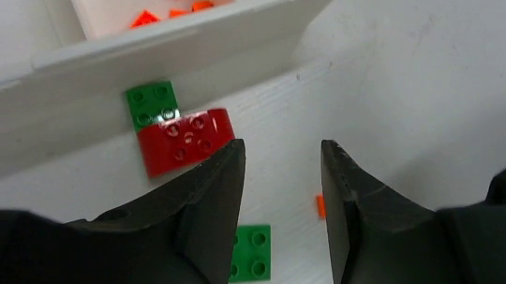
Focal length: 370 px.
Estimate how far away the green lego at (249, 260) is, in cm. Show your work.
Actual span ~ 3.1 cm
Endpoints: (249, 225), (249, 281)
Span in pixels = 281 - 225 = 56 px
Depth = focal length * actual span / span in pixels = 370 * 3.1 / 56 = 20.5 cm
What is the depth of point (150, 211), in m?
0.08
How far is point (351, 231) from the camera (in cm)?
7.8
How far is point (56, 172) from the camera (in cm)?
23.4
